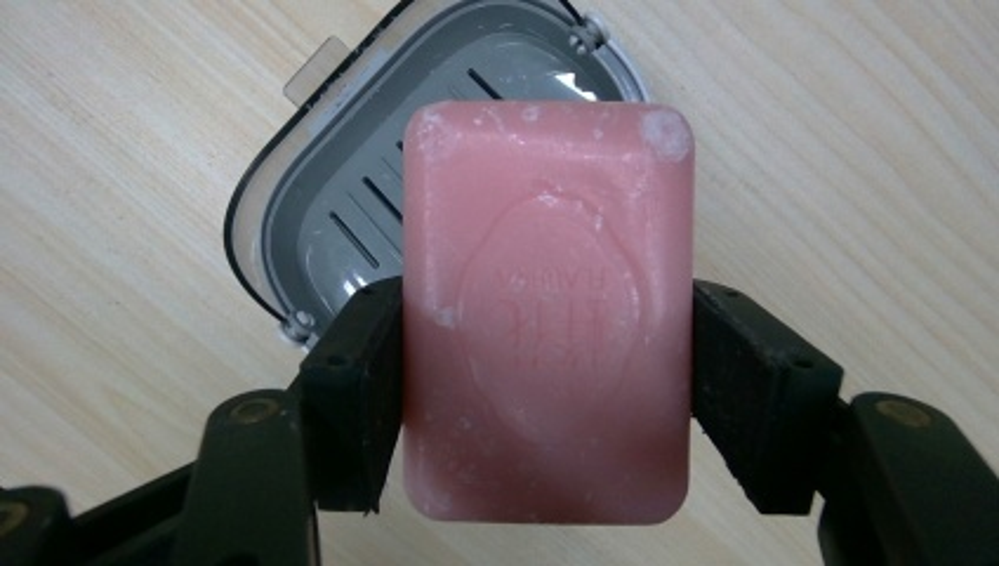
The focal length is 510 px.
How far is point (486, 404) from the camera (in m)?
0.09
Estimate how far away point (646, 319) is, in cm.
8.5
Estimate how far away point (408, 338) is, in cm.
8.9
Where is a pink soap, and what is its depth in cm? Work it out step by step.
Pixel: (550, 182)
Opposite edges: (547, 102), (547, 522)
Size in pixels = 522 - 102 = 420 px
Actual size ≈ 7.2 cm
Distance from the camera = focal length × actual size / size in pixels = 510 × 7.2 / 420 = 8.7 cm
